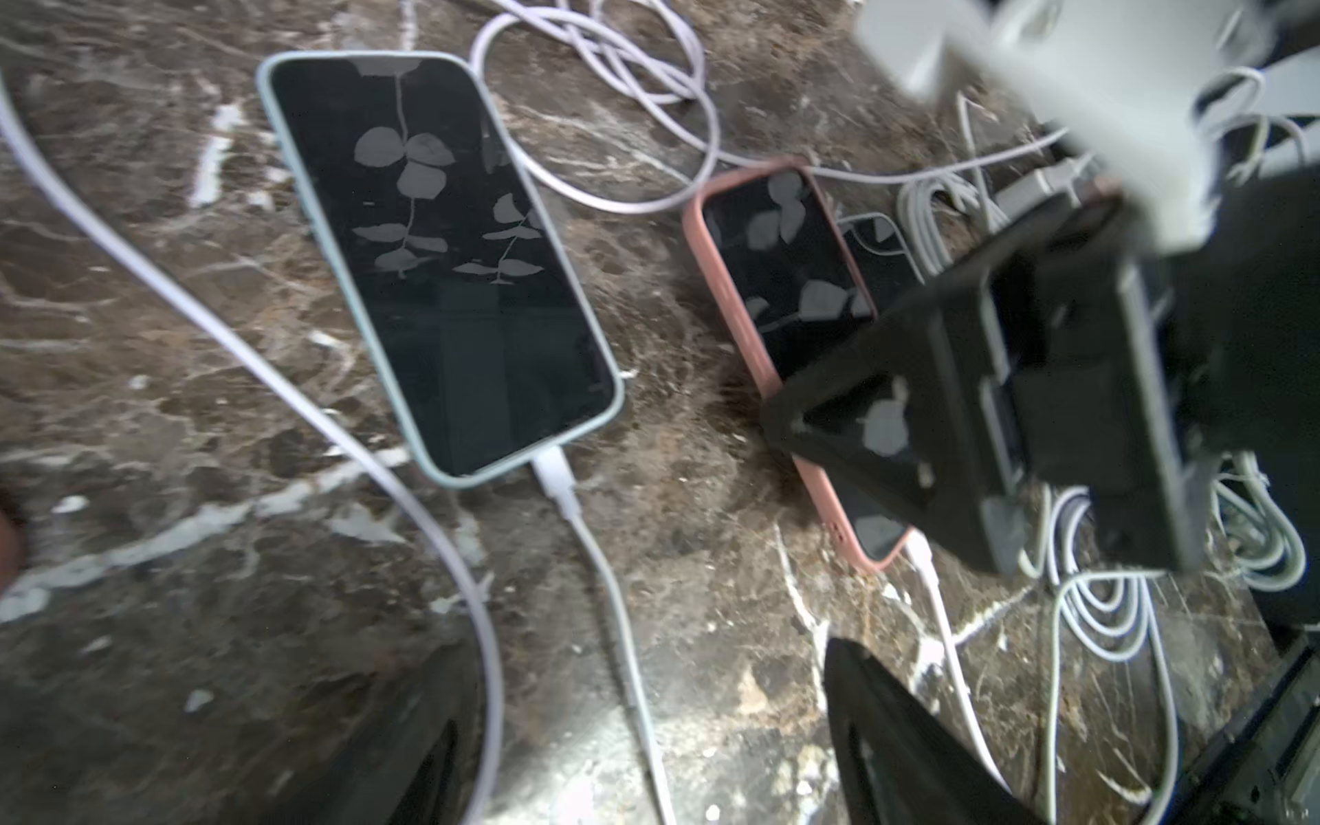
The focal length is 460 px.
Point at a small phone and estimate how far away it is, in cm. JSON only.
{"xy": [442, 250], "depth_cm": 16.1}
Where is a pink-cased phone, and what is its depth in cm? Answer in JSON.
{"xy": [749, 342], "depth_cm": 17.3}
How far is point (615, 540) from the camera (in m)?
0.167
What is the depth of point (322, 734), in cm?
11.9
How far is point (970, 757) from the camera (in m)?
0.065
